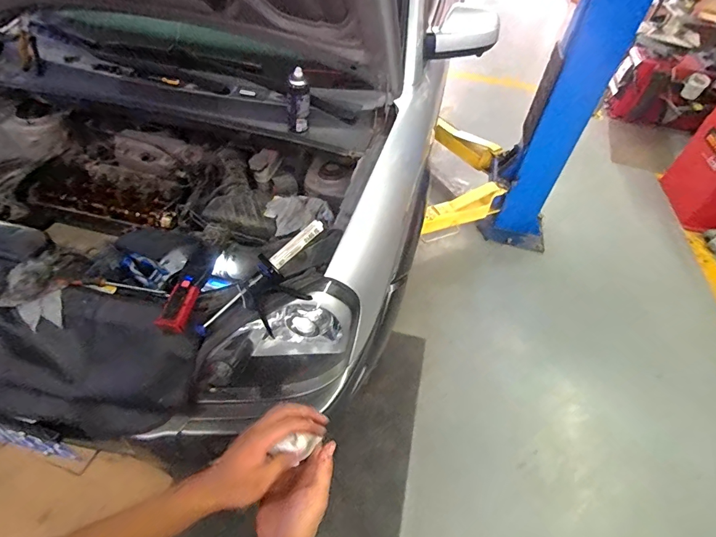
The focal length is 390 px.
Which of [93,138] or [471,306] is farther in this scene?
[471,306]

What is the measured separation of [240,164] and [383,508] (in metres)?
1.398

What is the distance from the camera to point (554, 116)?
2105mm

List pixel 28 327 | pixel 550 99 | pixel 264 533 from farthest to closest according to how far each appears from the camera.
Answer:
pixel 550 99
pixel 28 327
pixel 264 533

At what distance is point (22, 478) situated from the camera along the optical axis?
1533mm

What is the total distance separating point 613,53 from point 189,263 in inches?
83.38

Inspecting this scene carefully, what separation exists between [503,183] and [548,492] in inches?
64.16

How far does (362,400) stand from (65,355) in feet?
3.817

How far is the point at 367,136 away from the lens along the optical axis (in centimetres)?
127.6

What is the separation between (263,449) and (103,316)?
2.020 feet

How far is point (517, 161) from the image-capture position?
233.5 cm

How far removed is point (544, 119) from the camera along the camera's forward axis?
2138 mm

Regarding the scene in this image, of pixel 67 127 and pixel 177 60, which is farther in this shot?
pixel 67 127

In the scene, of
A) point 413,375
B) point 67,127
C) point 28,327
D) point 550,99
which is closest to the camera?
point 28,327

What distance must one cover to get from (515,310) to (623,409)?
69.9 centimetres

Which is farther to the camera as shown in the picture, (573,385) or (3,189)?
(573,385)

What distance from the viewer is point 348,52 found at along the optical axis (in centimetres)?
106.7

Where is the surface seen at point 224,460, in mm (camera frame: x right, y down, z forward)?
(-172, 247, 507)

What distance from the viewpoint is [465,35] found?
146.7 cm

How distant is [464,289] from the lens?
2.250m

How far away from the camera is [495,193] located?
228.3cm

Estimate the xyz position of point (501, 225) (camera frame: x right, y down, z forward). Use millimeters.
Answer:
(919, -279, 2522)

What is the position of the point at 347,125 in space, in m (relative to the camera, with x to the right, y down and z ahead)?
(-0.033, -0.463, 1.275)
